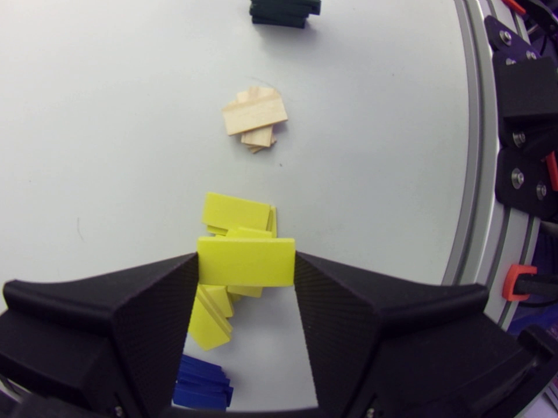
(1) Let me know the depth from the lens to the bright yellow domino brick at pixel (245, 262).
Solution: Around 5.6 inches.
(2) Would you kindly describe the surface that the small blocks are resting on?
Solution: They are resting on a plain, smooth, whitish surface.
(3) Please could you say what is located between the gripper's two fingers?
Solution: A yellow block
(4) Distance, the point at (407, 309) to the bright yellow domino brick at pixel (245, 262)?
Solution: Around 4.0 inches.
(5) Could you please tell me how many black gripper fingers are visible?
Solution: Two black fingers
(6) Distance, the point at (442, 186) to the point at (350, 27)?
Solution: Best guess: 5.6 inches.
